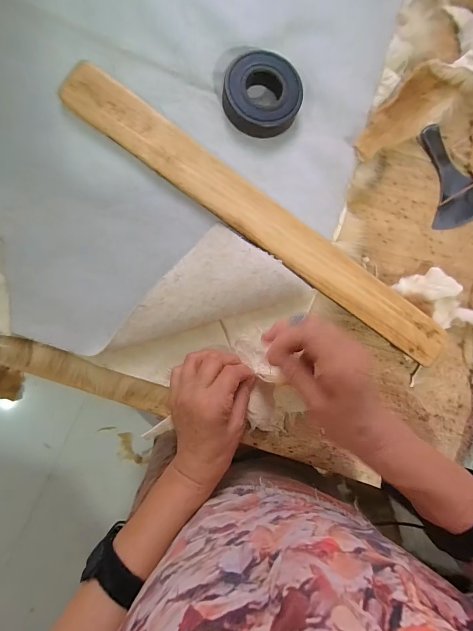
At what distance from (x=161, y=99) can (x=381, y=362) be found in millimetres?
392

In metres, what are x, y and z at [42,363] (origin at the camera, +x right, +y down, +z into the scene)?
(-0.194, 0.048, 0.317)

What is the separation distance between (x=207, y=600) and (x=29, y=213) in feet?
1.190

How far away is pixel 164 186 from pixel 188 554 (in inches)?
13.20

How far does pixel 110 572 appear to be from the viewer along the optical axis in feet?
0.851

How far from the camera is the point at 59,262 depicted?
1.063 feet

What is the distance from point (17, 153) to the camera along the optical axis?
327 millimetres

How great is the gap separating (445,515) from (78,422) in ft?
3.810

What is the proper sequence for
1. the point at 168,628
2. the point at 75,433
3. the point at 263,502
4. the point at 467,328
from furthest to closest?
1. the point at 75,433
2. the point at 467,328
3. the point at 263,502
4. the point at 168,628

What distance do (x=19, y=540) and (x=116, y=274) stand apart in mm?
1322

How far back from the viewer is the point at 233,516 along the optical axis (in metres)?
0.280

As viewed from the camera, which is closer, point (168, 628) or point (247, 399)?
point (168, 628)

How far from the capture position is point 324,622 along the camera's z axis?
0.539ft

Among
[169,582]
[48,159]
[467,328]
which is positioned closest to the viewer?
[169,582]

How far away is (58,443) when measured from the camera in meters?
1.128

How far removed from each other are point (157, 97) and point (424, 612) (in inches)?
19.38

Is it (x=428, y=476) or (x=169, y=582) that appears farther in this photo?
(x=428, y=476)

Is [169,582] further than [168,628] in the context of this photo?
Yes

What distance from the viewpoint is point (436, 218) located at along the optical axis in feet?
1.315

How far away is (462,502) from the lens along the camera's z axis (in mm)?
246

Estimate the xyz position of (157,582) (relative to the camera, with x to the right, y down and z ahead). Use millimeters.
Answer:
(-56, 189, 225)

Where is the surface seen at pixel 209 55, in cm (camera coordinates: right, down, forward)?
(-3.0, -29.6, 36.0)

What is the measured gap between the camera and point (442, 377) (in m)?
0.393
